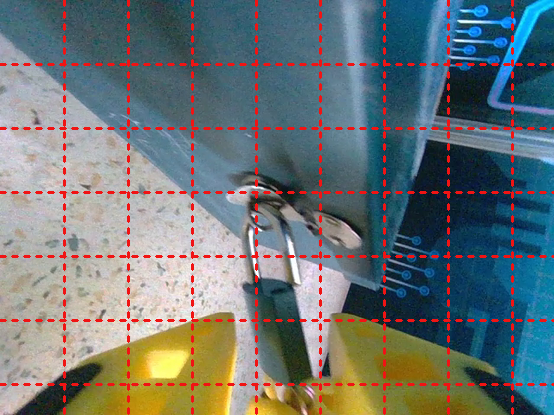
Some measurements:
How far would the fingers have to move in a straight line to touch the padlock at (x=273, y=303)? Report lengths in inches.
0.5 inches
